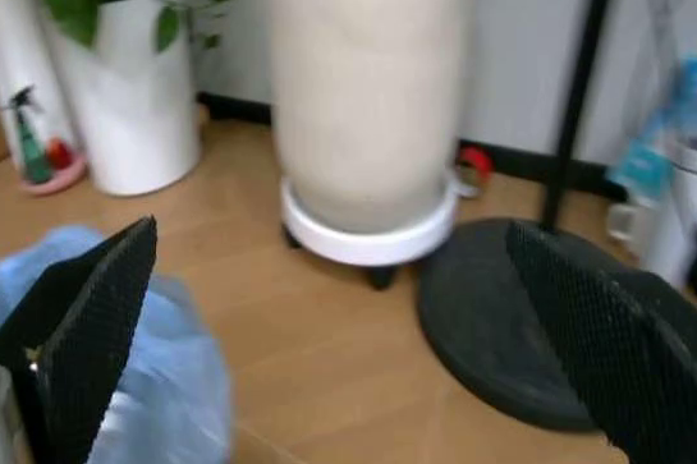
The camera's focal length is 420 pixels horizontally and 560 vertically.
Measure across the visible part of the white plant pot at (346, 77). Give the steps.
Real span ≈ 35.0 cm
Edge pixels: (273, 83), (462, 70)
Apparent span = √((462 - 273)² + (83 - 70)²) = 189 px
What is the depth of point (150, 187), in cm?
123.8
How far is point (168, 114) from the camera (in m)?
1.193
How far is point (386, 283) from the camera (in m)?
0.870
